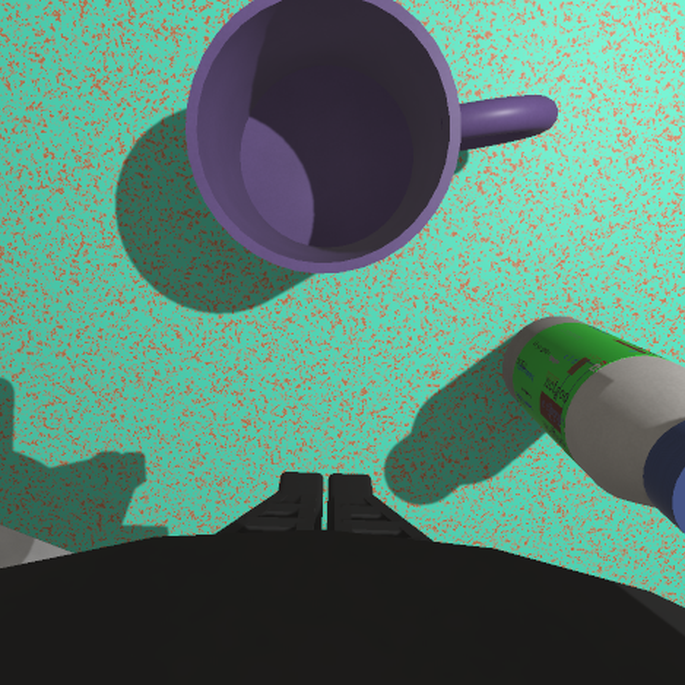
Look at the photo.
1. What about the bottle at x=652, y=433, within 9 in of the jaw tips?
yes
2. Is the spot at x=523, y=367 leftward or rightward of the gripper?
right
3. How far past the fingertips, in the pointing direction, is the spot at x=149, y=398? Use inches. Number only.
5.6
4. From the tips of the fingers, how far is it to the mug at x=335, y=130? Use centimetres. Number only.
16.1
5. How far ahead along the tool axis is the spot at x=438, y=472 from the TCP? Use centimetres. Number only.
14.1
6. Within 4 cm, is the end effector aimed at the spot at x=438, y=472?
no
